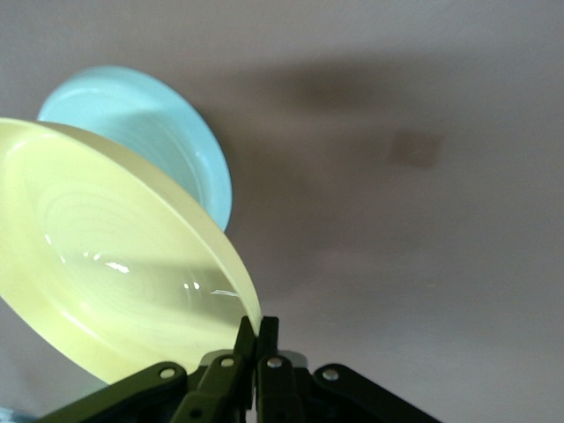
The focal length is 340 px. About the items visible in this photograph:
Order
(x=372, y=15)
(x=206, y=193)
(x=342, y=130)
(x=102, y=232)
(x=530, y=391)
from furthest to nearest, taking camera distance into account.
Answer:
(x=530, y=391) → (x=206, y=193) → (x=342, y=130) → (x=372, y=15) → (x=102, y=232)

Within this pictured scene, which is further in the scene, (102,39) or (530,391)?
(530,391)

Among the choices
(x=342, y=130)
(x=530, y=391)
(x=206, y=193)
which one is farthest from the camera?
(x=530, y=391)

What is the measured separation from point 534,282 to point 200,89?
0.907 ft

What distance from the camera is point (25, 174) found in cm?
15.1

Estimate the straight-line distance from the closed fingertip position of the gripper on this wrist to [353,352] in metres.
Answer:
0.188

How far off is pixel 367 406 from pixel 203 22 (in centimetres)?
23.1

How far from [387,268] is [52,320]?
8.93 inches

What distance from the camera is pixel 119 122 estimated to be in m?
0.249

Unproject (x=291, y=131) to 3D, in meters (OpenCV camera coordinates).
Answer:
(0.005, -0.057, 0.239)

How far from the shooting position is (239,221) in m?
0.285

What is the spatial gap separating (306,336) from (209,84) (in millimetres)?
238

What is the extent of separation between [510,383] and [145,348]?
0.982 feet

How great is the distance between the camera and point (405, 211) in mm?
244

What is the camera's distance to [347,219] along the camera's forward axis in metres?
0.259

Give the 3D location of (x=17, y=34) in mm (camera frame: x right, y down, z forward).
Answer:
(-203, -135, 258)

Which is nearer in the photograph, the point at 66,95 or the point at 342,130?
the point at 342,130

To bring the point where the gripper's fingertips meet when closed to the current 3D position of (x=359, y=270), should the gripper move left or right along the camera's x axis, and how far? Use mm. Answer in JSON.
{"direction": "right", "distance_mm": 72}

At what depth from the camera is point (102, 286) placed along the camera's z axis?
0.181 m

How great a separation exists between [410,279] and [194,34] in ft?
0.781

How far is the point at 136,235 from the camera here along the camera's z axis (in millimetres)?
154

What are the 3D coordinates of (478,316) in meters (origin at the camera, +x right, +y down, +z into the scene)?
(0.155, 0.083, 0.269)

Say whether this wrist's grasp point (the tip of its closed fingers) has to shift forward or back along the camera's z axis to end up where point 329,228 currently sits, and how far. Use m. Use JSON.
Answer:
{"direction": "forward", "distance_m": 0.103}

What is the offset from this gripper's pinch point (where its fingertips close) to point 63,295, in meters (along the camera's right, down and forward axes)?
(-0.113, -0.013, 0.025)

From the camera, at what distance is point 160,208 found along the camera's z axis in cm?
13.8

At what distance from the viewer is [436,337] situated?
0.948 feet
